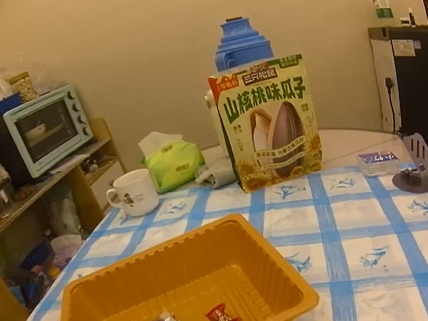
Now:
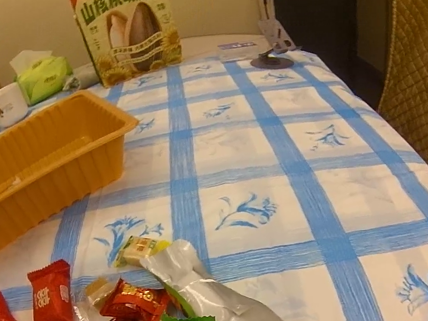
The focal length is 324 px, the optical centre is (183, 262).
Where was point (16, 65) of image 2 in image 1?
[144, 146]
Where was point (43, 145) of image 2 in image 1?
[190, 269]
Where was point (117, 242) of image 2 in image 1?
out of view
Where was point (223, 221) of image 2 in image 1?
out of view
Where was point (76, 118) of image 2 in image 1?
[228, 244]
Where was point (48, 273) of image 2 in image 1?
out of view
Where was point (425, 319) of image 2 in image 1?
out of view
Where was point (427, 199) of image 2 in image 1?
out of view
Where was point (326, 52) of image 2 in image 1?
out of view
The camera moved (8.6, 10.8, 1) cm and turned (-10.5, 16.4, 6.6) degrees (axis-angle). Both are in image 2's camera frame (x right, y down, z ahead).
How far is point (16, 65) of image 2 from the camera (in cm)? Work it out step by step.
In image 1: (144, 146)
Lens distortion: too large to triangulate
Estimated depth ≈ 60.7 cm
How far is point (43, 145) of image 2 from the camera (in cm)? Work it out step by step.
In image 1: (190, 269)
Lens distortion: too large to triangulate
Estimated depth ≈ 42.5 cm
